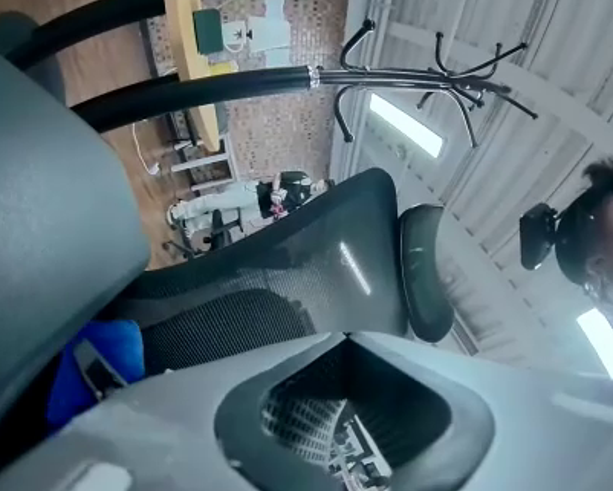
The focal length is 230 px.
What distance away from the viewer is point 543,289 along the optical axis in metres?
1.418

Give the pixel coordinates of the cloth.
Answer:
[124,343]

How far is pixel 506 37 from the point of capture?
0.933 meters

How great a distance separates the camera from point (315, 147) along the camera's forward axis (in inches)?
125.96

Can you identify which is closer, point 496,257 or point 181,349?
point 181,349

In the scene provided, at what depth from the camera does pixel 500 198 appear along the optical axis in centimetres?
161.2

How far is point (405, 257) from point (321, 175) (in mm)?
3393

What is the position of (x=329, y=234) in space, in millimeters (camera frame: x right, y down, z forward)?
(35, -16, 353)

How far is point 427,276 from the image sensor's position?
0.481 metres

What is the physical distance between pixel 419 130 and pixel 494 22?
116.7cm

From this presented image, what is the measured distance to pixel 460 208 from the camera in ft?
6.864

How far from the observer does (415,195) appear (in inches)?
99.67

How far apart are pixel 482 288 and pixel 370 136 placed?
7.716ft

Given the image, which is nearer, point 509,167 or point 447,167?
point 509,167

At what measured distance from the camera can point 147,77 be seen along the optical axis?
5.267 feet

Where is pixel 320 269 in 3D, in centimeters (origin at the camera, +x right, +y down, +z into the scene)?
(2.0, 3.8, 35.2)

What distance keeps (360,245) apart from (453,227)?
2.347m

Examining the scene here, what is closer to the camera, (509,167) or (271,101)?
(509,167)
